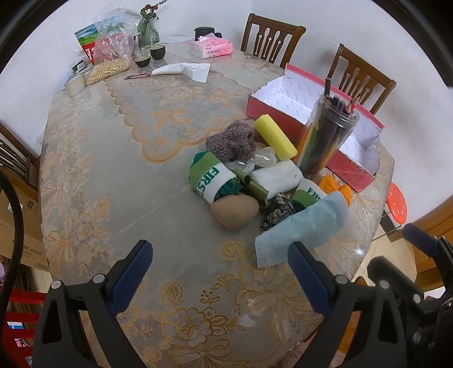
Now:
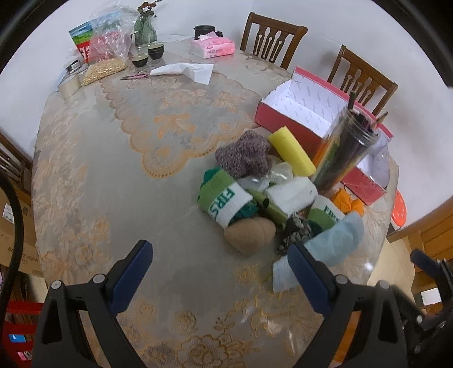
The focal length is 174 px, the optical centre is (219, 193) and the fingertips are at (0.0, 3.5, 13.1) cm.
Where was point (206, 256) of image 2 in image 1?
[194, 230]
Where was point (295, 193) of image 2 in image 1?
[280, 175]
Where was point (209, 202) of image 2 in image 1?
[197, 180]
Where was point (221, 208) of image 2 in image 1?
[207, 184]
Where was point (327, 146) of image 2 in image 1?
[308, 132]
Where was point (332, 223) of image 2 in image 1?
[314, 201]
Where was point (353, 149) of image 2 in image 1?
[332, 132]
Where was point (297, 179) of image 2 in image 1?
[282, 163]
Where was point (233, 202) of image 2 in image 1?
[217, 179]
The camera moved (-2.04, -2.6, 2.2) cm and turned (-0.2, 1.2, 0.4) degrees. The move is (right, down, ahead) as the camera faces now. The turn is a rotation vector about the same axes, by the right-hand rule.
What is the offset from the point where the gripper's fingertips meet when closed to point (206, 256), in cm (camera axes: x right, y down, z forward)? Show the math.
Same point in image 1: (194, 230)
Lens distortion: too large to triangulate
Estimated depth ≈ 19.1 cm
Right of the camera ≈ -1.4 cm
Down from the camera ≈ 7.3 cm
Offset = (right, down, depth) - fingertips = (-1.4, 7.3, 19.1) - (0.0, 3.5, 13.1) = (-1.4, 3.8, 6.0) cm
Is that point where the fingertips would close? no
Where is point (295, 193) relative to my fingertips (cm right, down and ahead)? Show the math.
Same point in image 1: (280, 175)
Lens distortion: too large to triangulate
Estimated depth ≈ 21.3 cm
Right of the camera ≈ 10.1 cm
Down from the camera ≈ 0.0 cm
Offset = (right, down, depth) - fingertips = (10.1, 0.0, 21.3) - (0.0, 3.5, 13.1) = (10.1, -3.5, 8.2) cm
Is that point where the fingertips would close? no
